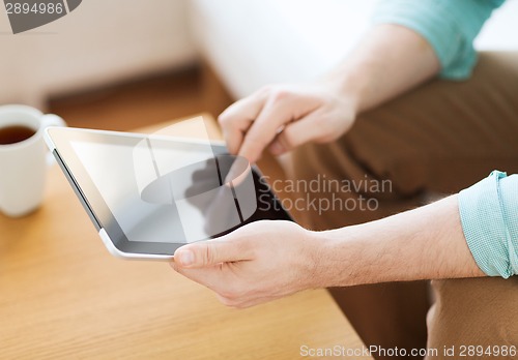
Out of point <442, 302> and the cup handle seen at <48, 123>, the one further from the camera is the cup handle seen at <48, 123>.
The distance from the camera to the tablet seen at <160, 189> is 98.6 cm.
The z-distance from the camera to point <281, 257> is 90.2 cm.
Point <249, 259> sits 89.5 cm from the camera.
